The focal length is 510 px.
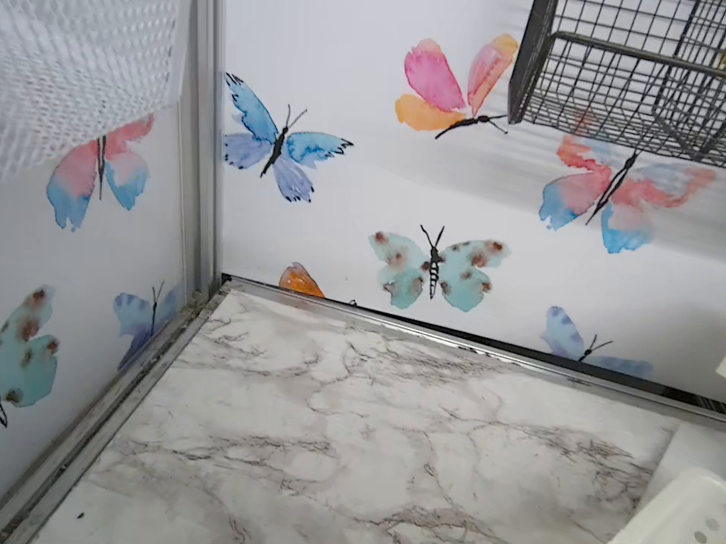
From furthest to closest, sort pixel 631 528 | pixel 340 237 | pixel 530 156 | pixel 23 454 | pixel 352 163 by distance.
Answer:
pixel 340 237 > pixel 352 163 > pixel 530 156 > pixel 23 454 > pixel 631 528

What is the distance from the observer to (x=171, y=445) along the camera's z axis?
0.403 metres

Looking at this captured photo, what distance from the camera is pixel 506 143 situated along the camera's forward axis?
500 millimetres

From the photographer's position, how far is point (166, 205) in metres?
0.559

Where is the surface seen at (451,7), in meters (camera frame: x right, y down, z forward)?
(0.075, -0.210, 0.440)

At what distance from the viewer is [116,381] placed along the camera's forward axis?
52.2cm

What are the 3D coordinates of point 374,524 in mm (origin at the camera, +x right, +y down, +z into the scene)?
(8, 175, 371)

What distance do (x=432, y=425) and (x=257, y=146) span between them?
1.057ft

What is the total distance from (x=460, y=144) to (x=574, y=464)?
29.8 cm

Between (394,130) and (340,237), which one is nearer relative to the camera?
(394,130)

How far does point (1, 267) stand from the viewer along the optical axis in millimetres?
371

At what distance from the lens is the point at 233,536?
0.349 m

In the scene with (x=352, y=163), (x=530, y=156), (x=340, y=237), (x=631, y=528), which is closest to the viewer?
(x=631, y=528)

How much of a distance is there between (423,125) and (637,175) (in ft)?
0.682

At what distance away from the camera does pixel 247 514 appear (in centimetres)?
36.5

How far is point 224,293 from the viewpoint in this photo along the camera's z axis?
1.974ft

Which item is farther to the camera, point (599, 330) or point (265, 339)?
point (599, 330)

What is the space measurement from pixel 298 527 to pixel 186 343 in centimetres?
21.9

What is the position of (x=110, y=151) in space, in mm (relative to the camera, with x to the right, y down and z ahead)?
(-228, -101, 460)

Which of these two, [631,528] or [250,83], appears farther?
[250,83]

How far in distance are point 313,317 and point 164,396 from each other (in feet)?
0.602

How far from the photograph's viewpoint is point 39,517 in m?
0.338

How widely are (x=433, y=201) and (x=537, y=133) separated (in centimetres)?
11.8
